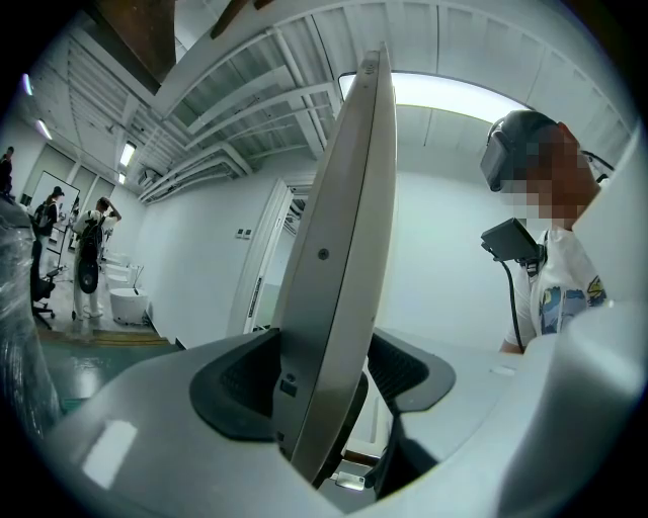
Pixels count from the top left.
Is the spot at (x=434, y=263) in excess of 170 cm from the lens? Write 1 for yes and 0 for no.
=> 0
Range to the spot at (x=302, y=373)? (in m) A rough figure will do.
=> Maybe 0.08 m.
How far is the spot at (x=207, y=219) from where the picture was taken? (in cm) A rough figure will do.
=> Somewhere near 161 cm.
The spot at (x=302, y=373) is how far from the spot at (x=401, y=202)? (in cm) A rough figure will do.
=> Around 107 cm.
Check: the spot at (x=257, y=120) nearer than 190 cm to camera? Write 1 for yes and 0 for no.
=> 1
